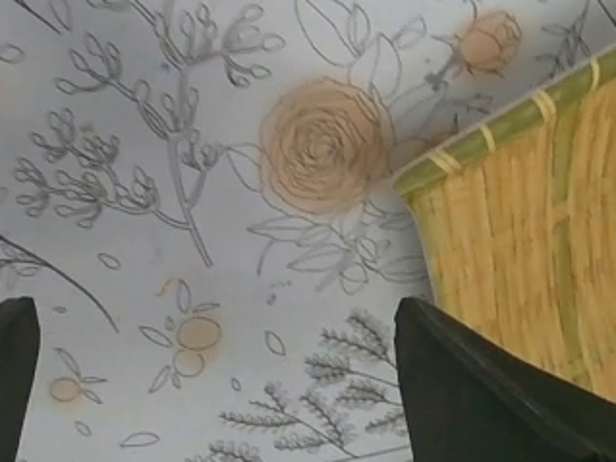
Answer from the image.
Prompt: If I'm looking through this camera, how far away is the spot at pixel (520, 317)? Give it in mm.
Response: Estimated at 230 millimeters.

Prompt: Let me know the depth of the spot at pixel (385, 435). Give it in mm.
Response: Maybe 257 millimeters.

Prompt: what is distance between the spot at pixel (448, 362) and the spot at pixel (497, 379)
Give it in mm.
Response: Around 13 millimeters.

